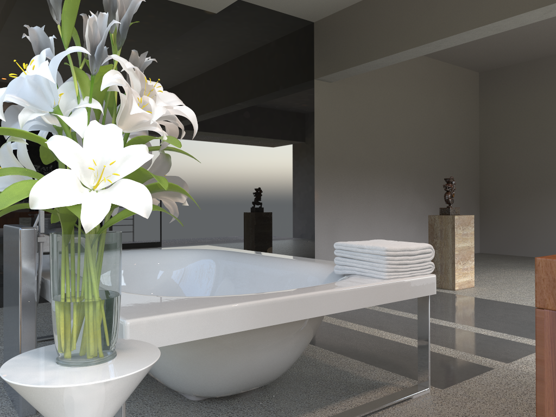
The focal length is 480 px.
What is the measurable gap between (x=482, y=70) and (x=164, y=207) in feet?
19.5

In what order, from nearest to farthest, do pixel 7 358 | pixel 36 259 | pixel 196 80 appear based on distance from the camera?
pixel 36 259 → pixel 7 358 → pixel 196 80

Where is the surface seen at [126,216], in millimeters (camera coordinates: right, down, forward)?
(-309, 26, 984)

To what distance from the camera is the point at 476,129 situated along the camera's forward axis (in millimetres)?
7977

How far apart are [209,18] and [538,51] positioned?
4.88m

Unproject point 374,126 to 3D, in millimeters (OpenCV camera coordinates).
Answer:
(1298, -1030, 6447)

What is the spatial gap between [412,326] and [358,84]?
3892 millimetres

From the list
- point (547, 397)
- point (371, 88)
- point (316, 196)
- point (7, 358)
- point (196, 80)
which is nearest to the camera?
point (547, 397)

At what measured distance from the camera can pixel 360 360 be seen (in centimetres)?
246

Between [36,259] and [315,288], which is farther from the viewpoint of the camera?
[36,259]

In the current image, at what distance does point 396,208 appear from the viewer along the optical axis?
6.71m

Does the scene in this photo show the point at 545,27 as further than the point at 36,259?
Yes

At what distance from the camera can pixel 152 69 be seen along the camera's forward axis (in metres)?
4.55

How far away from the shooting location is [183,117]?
4741 millimetres

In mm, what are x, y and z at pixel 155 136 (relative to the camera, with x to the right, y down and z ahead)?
(-1166, -641, 4564)

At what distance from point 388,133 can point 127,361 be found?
6060 mm

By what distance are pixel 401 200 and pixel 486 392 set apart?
4.88 m

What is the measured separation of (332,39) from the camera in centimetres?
555

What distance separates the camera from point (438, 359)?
97.8 inches

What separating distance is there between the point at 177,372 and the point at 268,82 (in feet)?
13.5

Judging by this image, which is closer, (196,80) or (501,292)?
(501,292)

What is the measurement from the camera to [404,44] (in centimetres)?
473

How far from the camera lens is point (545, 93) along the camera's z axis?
282 inches
